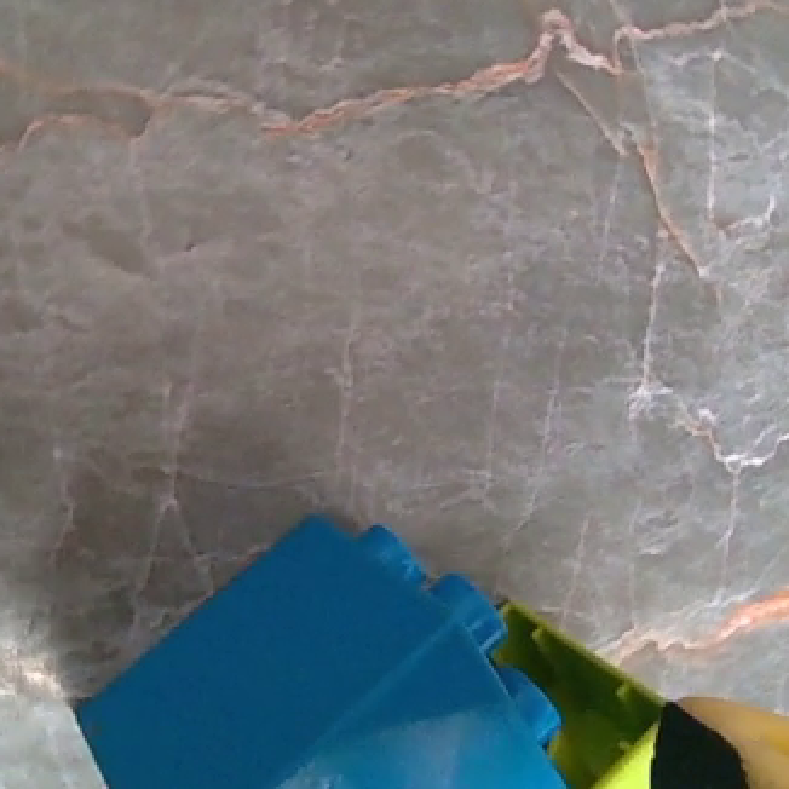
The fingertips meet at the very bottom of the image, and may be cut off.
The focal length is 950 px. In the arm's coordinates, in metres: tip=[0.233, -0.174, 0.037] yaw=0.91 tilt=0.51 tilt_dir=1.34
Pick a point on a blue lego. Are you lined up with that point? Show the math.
Blue lego: pixel (327, 770)
Spot straight below the gripper: (275, 751)
Offset right in the picture: about 0.002 m
Offset up in the picture: about 0.000 m
Picture right, in the arm's axes = (cos(yaw), sin(yaw)) = (cos(0.91), sin(0.91)) = (0.614, 0.790)
Picture up, in the arm's axes = (-sin(yaw), cos(yaw)) = (-0.790, 0.614)
Move = offset right * picture right + offset up * picture up = 0.002 * (0.614, 0.790) + 0.000 * (-0.790, 0.614) = (0.001, 0.002) m
Goal = tip + move = (0.233, -0.174) + (0.001, 0.002) = (0.234, -0.172) m
Length of the move = sqrt(0.001^2 + 0.002^2) = 0.002 m
Lined up (within 0.02 m)? 0.002 < 0.02, so yes
